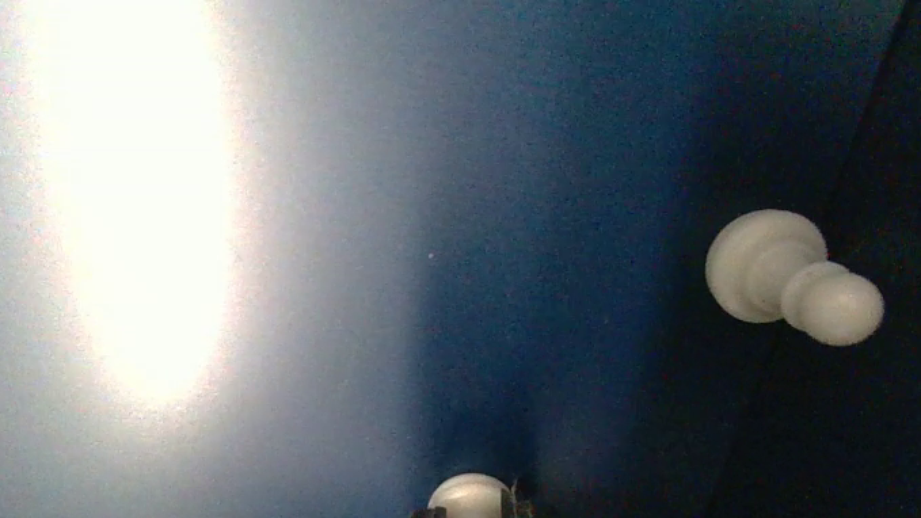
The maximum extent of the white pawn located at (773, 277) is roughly 0.022 meters.
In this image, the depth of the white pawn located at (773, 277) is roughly 0.073 meters.
